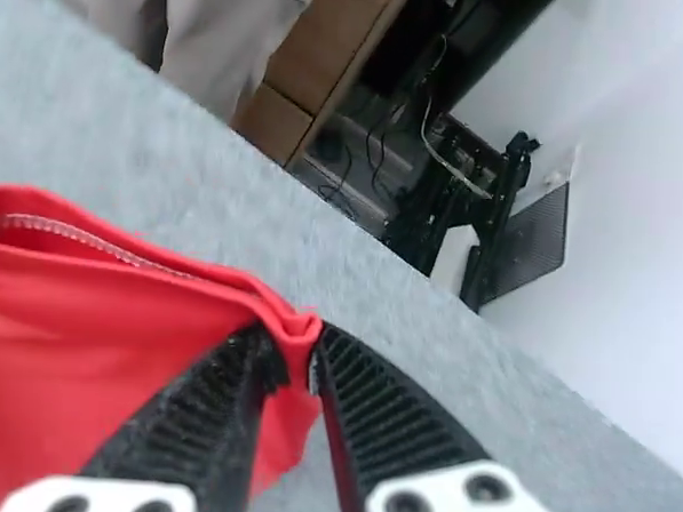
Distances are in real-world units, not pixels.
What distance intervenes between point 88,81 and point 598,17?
3.996 feet

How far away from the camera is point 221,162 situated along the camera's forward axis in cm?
37.7

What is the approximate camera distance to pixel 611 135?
117.2cm

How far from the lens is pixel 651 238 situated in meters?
0.869

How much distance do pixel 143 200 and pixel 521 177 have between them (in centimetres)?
120.2

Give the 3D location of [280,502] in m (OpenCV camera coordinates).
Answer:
(-0.035, 0.141, 0.301)

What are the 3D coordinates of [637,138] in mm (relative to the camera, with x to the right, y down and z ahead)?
(605, -240, 1074)

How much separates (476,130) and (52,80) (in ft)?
4.375

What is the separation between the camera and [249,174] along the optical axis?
38.4 cm

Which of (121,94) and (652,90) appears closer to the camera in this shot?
(121,94)

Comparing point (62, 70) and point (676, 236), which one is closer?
point (62, 70)

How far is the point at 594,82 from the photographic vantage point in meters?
1.273

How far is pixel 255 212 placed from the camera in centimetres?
37.2

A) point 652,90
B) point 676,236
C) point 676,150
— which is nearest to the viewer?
point 676,236

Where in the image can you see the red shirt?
(95, 334)

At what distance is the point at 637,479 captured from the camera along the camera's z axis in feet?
1.445

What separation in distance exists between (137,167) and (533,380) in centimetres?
34.5

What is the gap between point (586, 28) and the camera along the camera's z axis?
1223 mm
